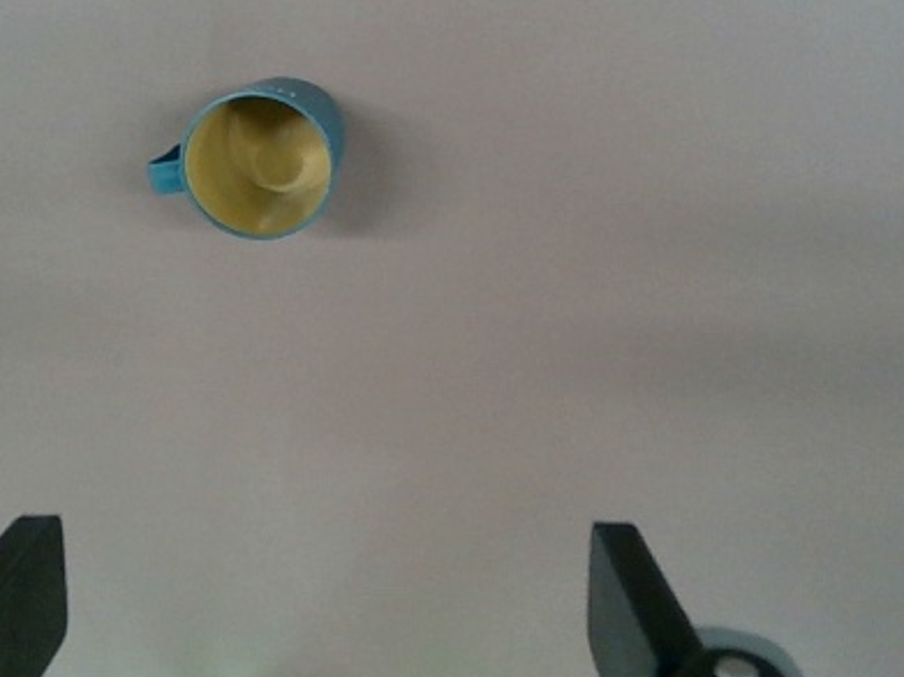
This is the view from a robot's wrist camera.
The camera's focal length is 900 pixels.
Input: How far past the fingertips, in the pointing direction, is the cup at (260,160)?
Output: 41.7 centimetres more.
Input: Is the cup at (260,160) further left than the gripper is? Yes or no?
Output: Yes.
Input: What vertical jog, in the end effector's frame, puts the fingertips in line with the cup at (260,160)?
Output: The gripper should go 4.7 centimetres up.
